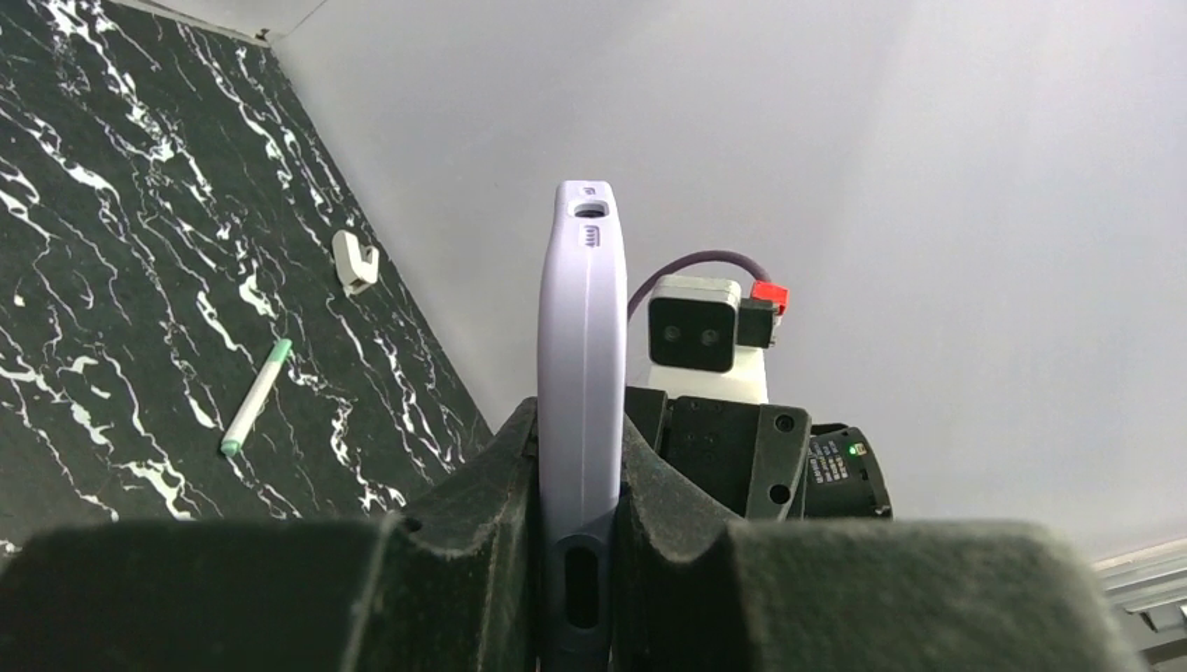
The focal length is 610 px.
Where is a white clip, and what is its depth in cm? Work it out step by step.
Location: (356, 259)
Opposite edges: (351, 234), (363, 291)
Apparent span = sqrt((363 - 351)^2 + (291 - 234)^2) = 58 px
Actual span: about 6.3 cm
Depth = focal length * actual span / apparent span = 610 * 6.3 / 58 = 66.3 cm
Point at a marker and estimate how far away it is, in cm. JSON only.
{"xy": [265, 378], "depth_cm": 48.3}
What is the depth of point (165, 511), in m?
0.37
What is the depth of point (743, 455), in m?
0.26
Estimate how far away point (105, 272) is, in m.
0.41
